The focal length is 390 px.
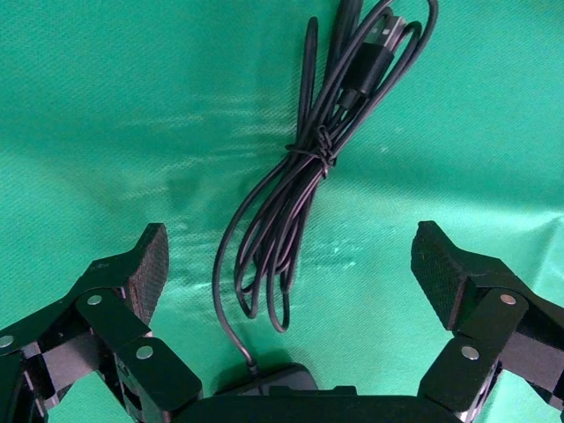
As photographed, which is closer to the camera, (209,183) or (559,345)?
(559,345)

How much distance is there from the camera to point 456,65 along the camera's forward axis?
0.527ft

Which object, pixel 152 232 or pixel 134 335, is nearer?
pixel 134 335

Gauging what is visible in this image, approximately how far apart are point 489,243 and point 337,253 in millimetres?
80

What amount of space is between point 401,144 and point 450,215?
4.4cm

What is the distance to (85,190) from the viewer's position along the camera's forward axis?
0.130 metres

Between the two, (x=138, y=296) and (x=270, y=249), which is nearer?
(x=138, y=296)

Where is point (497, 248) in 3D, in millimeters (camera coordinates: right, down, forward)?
(106, 19, 192)

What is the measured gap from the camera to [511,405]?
0.227 meters

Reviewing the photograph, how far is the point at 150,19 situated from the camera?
0.123 metres

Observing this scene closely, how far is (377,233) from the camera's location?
170 mm

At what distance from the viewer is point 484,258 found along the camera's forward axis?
122 millimetres

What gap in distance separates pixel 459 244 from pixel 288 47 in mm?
120

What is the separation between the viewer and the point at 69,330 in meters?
0.094

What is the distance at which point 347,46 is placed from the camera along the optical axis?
0.448 feet

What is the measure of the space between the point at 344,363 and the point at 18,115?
0.166m

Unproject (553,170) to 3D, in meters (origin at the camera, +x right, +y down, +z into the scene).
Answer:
(0.132, -0.020, 0.190)

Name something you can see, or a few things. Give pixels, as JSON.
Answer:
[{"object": "mouse", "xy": [274, 381]}]
